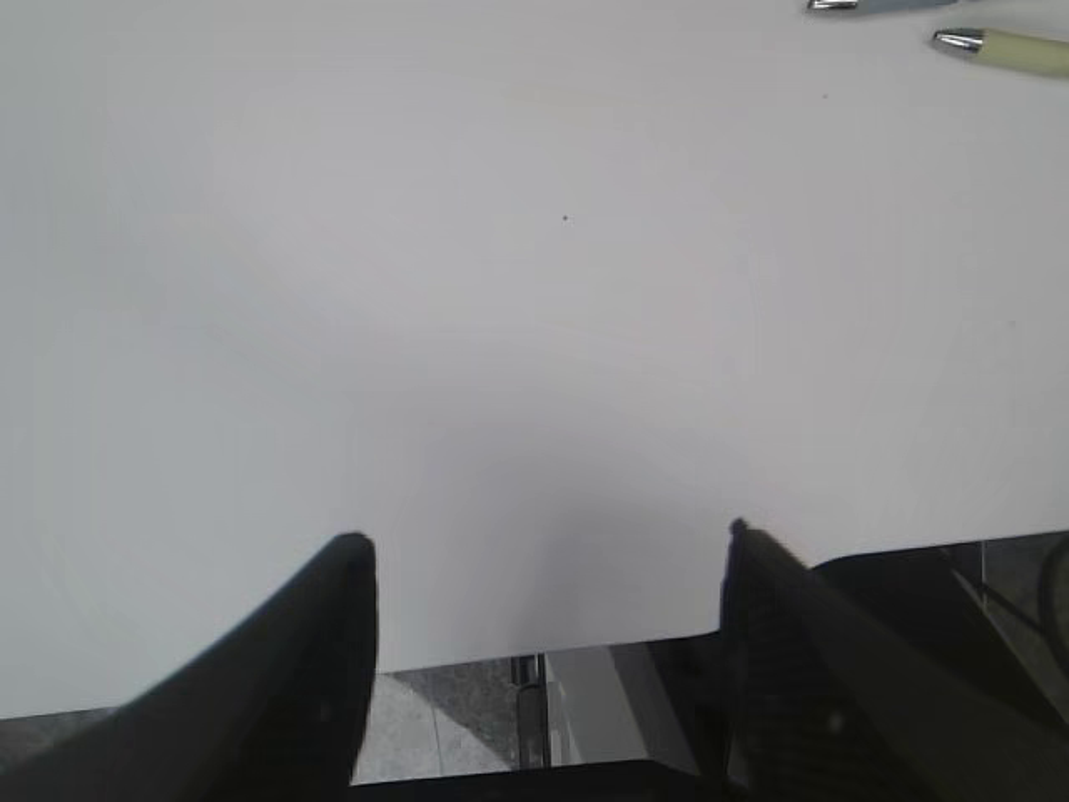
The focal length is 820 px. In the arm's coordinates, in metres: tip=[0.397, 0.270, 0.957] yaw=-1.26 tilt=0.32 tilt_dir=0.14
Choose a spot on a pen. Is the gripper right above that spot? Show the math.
Pen: pixel (996, 49)
Going straight down, the gripper lands at: (515, 430)
Error right in the picture ≈ 0.179 m
Error up in the picture ≈ 0.145 m
Picture right, in the arm's axes = (cos(yaw), sin(yaw)) = (cos(-1.26), sin(-1.26)) = (0.306, -0.952)
Picture up, in the arm's axes = (-sin(yaw), cos(yaw)) = (0.952, 0.306)
Move = error right * picture right + error up * picture up = 0.179 * (0.306, -0.952) + 0.145 * (0.952, 0.306) = (0.193, -0.126) m
New position = tip + move = (0.397, 0.270) + (0.193, -0.126) = (0.590, 0.144) m
Length of the move = sqrt(0.193^2 + (-0.126)^2) = 0.230 m
Lined up (within 0.02 m)? 0.230 >= 0.02, so no
